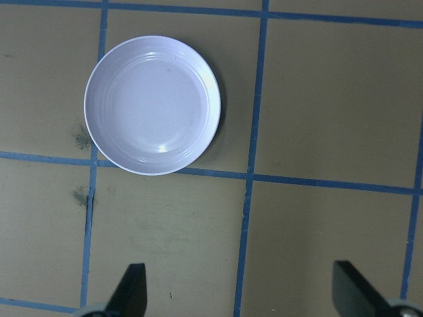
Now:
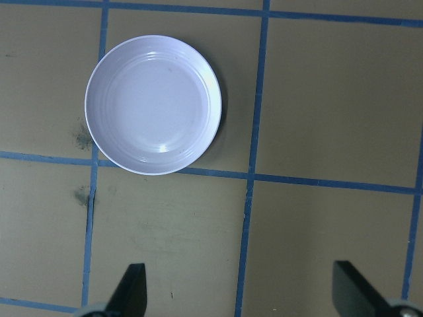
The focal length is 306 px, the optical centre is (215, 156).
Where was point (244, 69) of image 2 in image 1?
[243, 70]
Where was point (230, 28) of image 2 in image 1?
[229, 29]
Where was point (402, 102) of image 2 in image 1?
[401, 102]
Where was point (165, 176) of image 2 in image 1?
[164, 176]
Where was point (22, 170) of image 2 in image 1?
[21, 170]
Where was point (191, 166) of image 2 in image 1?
[190, 166]
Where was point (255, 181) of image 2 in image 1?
[254, 182]
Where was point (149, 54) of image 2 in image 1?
[148, 54]
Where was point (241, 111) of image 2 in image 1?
[240, 112]
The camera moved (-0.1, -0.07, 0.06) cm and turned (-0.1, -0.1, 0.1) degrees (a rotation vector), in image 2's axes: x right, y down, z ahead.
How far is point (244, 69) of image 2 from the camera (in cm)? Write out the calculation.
Match in image 1: (243, 70)
Lens distortion: small
Without the rotation = (243, 70) rotated by (0.1, 0.1, -0.1) degrees = (243, 69)
Shift in x = 243 - 244 = -1 px, too small to triangulate
Depth by eye ≈ 44.8 cm
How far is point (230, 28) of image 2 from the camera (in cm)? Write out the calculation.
Match in image 1: (229, 29)
Lens distortion: small
Without the rotation = (229, 29) rotated by (0.1, 0.1, -0.1) degrees = (229, 28)
Shift in x = 229 - 230 = -1 px, too small to triangulate
Depth by eye ≈ 44.7 cm
